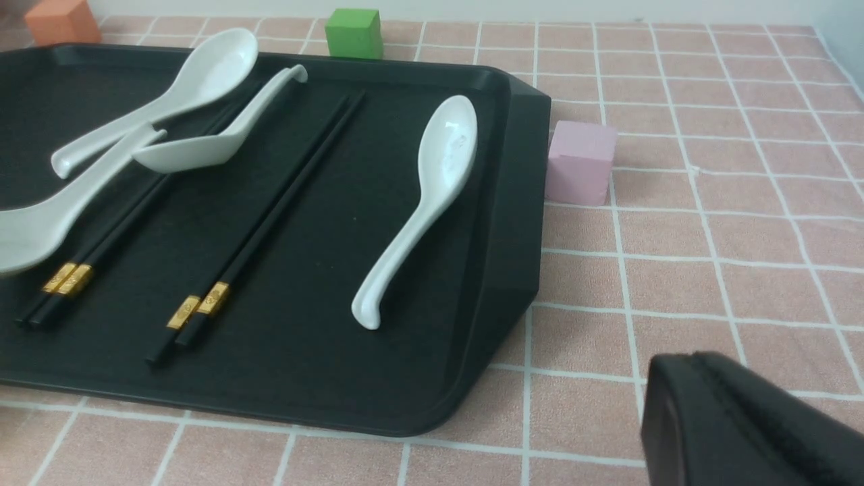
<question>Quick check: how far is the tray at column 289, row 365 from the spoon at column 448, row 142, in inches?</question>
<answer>6.8 in.</answer>
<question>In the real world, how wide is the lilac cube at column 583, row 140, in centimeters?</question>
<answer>3.7 cm.</answer>
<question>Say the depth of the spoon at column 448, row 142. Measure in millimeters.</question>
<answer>384 mm.</answer>
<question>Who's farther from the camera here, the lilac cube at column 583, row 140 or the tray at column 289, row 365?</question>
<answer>The lilac cube.</answer>
